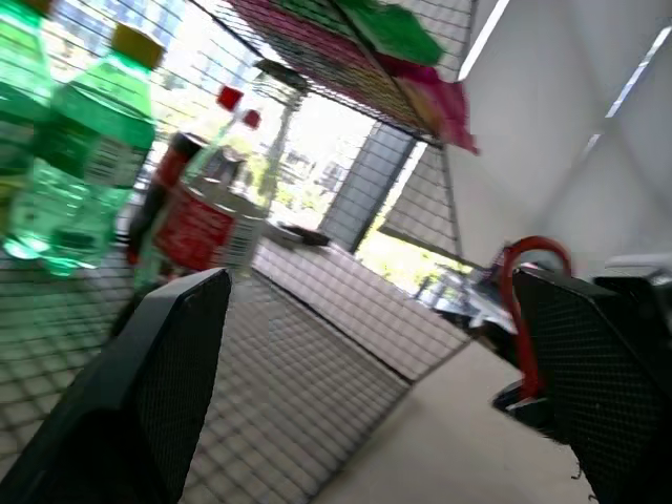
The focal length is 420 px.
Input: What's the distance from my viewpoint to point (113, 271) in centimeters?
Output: That's 31 cm.
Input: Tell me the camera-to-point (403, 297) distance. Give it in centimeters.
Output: Somewhere near 68 cm.
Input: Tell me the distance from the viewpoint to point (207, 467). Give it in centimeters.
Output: I'd say 19 cm.
